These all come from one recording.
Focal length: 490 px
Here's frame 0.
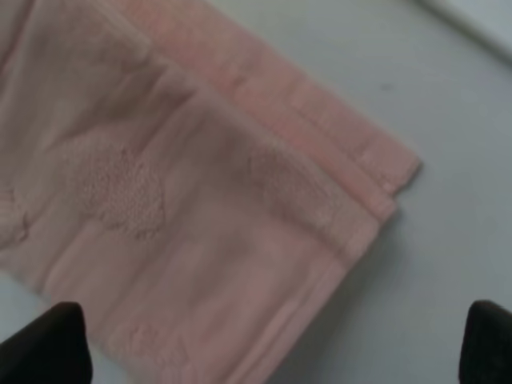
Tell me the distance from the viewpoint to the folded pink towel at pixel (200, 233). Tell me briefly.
Approximately 18.3 centimetres.

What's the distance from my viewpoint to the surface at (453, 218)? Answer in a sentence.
The camera is 19.6 centimetres from the surface at (453, 218).

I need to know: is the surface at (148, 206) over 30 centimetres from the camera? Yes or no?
No.

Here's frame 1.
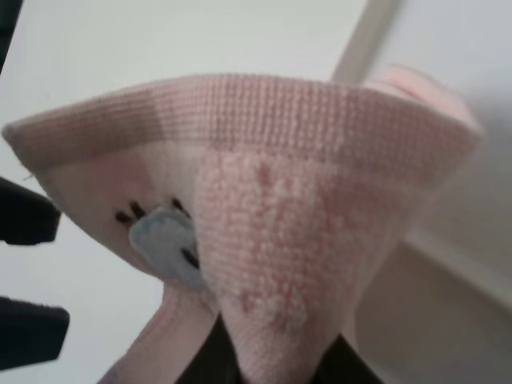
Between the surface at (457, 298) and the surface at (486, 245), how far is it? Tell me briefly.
Approximately 2.4 centimetres.

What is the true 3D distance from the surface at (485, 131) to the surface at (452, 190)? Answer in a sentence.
They're about 2.6 centimetres apart.

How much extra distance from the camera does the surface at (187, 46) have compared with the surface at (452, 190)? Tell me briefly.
Roughly 9.9 centimetres.

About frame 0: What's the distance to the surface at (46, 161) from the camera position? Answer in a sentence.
It's 18.8 centimetres away.

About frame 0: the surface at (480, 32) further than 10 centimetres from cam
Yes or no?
Yes.

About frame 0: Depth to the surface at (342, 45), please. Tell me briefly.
Maybe 19.1 centimetres.

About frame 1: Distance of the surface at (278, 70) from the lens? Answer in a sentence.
I'd say 25.3 centimetres.

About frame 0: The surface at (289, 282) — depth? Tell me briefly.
Looks like 17.7 centimetres.

